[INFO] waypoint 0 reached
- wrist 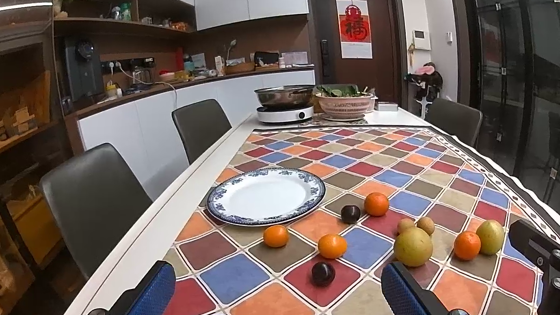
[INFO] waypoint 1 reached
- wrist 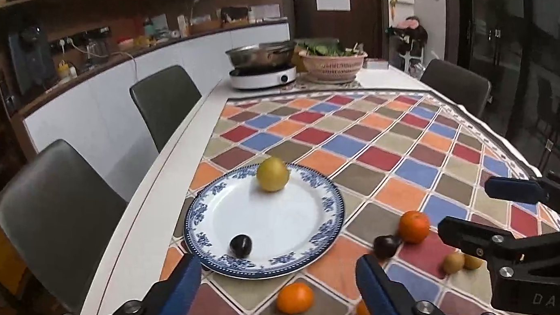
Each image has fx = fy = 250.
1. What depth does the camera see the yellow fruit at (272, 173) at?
35.3 cm
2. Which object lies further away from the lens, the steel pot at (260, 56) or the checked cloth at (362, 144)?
the steel pot
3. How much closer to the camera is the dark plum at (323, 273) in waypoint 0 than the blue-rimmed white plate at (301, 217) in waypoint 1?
6.5 cm
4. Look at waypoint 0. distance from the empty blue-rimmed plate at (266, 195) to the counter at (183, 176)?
26.5 cm
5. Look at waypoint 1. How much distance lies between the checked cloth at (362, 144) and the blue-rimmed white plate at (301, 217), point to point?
22.8 cm
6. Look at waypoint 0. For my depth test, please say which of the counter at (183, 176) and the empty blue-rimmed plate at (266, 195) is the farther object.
the counter
